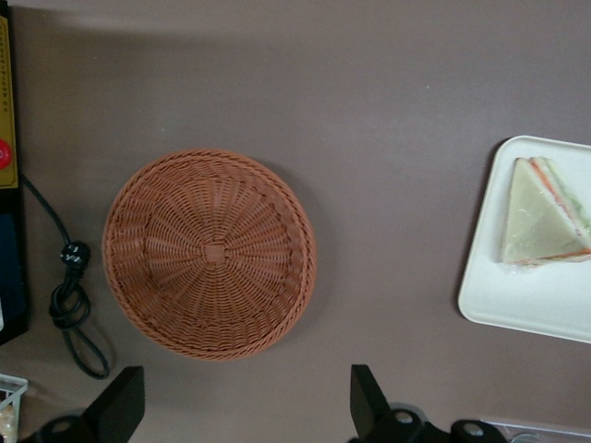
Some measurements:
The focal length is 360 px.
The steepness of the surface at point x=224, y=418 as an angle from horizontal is 0 degrees.
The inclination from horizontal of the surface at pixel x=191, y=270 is 1 degree.
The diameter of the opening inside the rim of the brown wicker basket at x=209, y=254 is 0.27 metres.
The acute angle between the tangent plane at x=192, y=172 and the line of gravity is 31 degrees.
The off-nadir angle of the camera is 9 degrees.
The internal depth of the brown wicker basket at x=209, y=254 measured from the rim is 0.04 metres.
